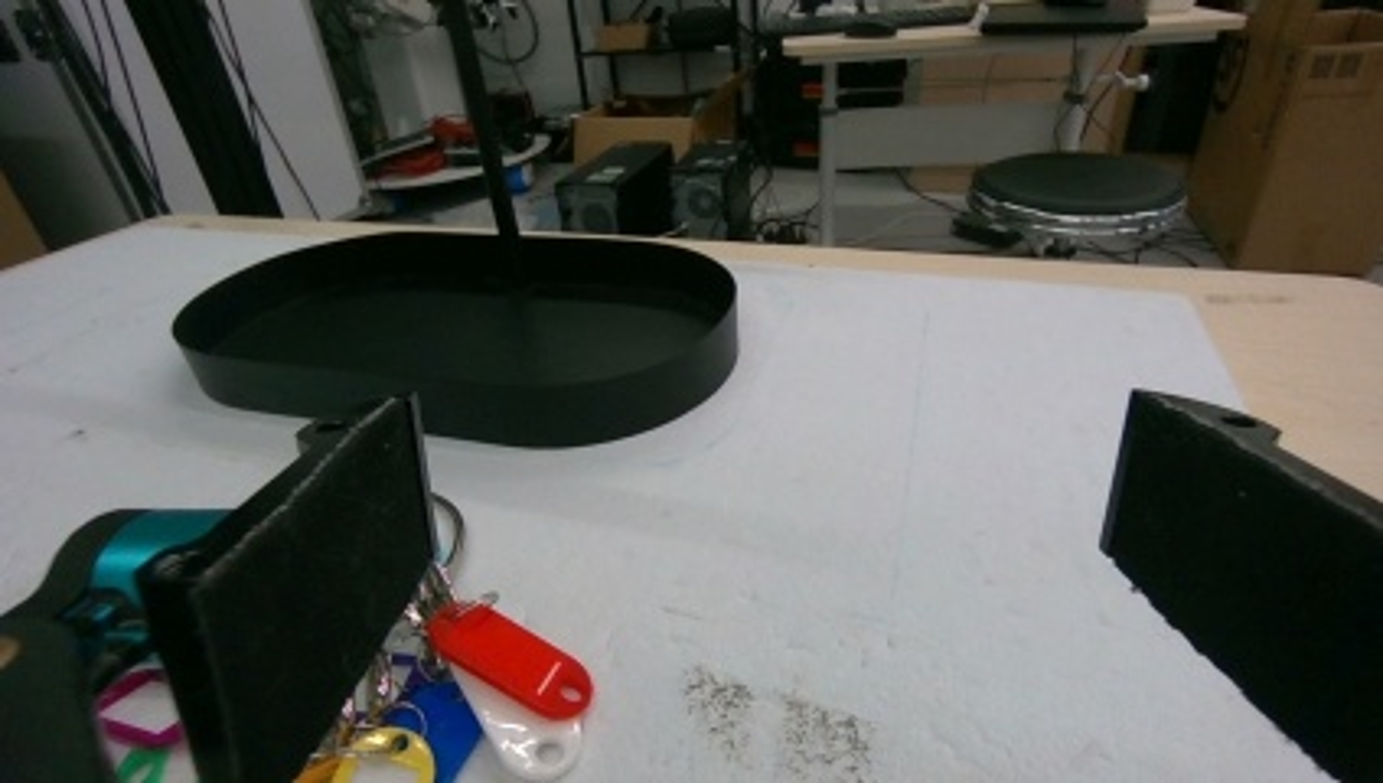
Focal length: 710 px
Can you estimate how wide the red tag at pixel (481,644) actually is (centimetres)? about 1.7 cm
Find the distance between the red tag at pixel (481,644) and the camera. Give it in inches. about 7.5 in
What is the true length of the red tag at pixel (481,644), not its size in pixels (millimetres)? about 46 mm
